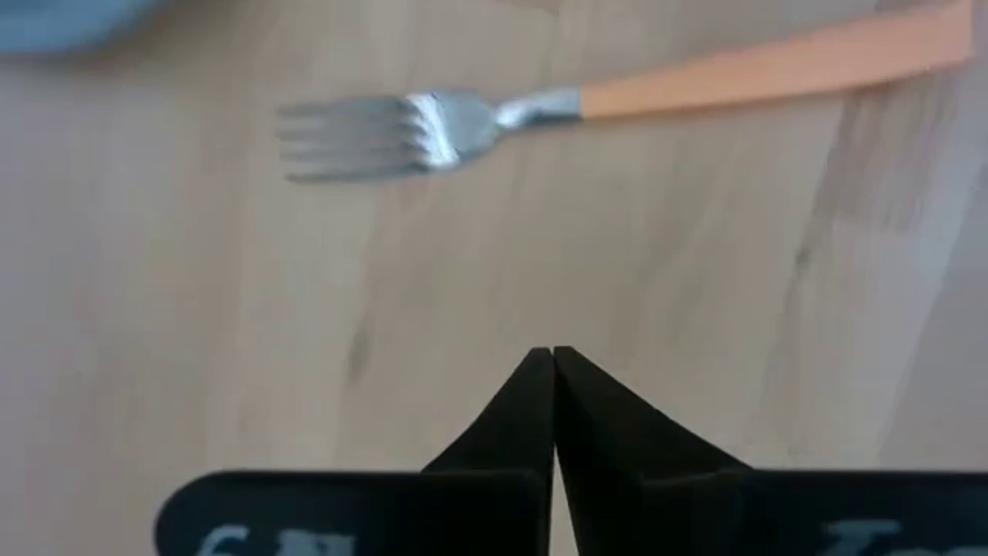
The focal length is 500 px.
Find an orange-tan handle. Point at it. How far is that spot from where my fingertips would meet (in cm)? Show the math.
Where the fingertips would meet: pixel (544, 370), depth ≈ 11.0 cm
Orange-tan handle: pixel (880, 48), depth ≈ 16.1 cm
Ahead = object depth - fingertip depth = 16.1 - 11.0 = 5.1 cm
Right of the fingertips ≈ 11.4 cm
Down from the fingertips ≈ -9.5 cm
Total distance = √(ahead² + right² + down²) = √(5.1² + 11.4² + (-9.5)²) = 15.7 cm
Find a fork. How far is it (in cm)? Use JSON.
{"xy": [375, 138], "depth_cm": 16.6}
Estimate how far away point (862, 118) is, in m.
0.165
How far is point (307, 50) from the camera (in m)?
0.162
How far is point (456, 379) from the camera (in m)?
0.182
